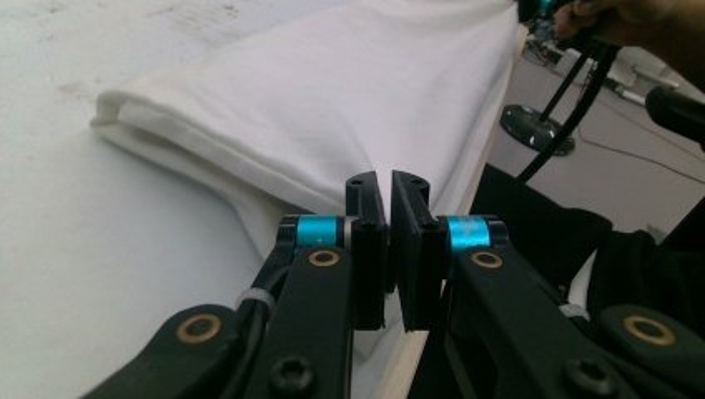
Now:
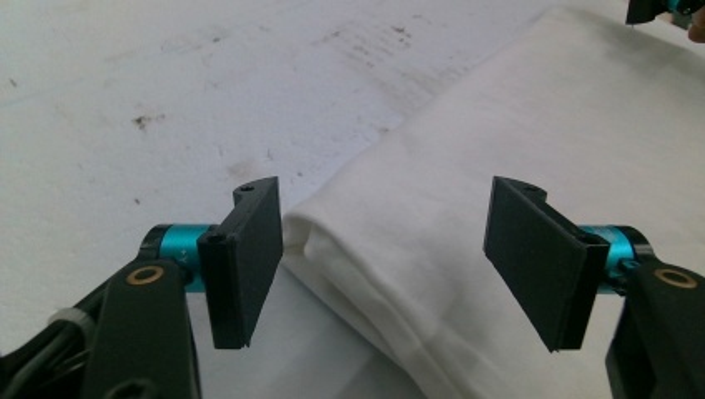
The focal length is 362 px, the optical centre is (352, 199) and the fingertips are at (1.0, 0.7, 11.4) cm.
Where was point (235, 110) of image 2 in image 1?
[68, 54]
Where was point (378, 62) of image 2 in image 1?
[205, 27]
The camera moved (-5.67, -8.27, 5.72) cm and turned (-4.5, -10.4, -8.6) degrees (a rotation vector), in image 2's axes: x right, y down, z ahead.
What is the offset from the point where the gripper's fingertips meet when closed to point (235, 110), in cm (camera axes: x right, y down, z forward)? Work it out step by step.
Match in image 1: (68, 54)
Lens distortion: small
With the camera's turn undone = (68, 54) rotated by (4.5, 10.4, 8.6) degrees = (178, 4)
Parallax in y = 4 - 110 = -106 px
Pixels from centre = 4 - 199 = -195 px
Depth = (focal length * move down - pixels from centre * move ahead) / parallax = (362 * (-8.27) - (-195) * 5.72) / (-106) = (-2993.74 - (-1115.4)) / (-106) = -1878.34 / (-106) = 17.7 cm
Right of the camera = (x - centre x) * depth / focal length = (235 - 352) * 17.7 / 362 = -5.7 cm
Down from the camera = (y - centre y) * depth / focal length = (110 - 199) * 17.7 / 362 = -4.4 cm
From the fingertips = (right, down, depth) - fingertips = (-5.7, -4.4, 17.7) - (1.0, 0.7, 11.4) = (-6.7, -5.1, 6.3) cm
Would closing now pinch that exact spot? no
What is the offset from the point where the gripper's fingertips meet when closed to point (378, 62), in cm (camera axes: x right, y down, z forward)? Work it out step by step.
Match in image 1: (205, 27)
Lens distortion: small
With the camera's turn undone = (205, 27) rotated by (4.5, 10.4, 8.6) degrees = (301, -15)
Parallax in x = 301 - 378 = -77 px
Pixels from centre = 301 - 352 = -51 px
Depth = (focal length * move right - pixels from centre * move ahead) / parallax = (362 * (-5.67) - (-51) * 5.72) / (-77) = (-2052.54 - (-291.72)) / (-77) = -1760.82 / (-77) = 22.9 cm
Right of the camera = (x - centre x) * depth / focal length = (378 - 352) * 22.9 / 362 = 1.6 cm
Down from the camera = (y - centre y) * depth / focal length = (62 - 199) * 22.9 / 362 = -8.7 cm
From the fingertips = (right, down, depth) - fingertips = (1.6, -8.7, 22.9) - (1.0, 0.7, 11.4) = (0.6, -9.4, 11.5) cm
Would closing now pinch that exact spot? no
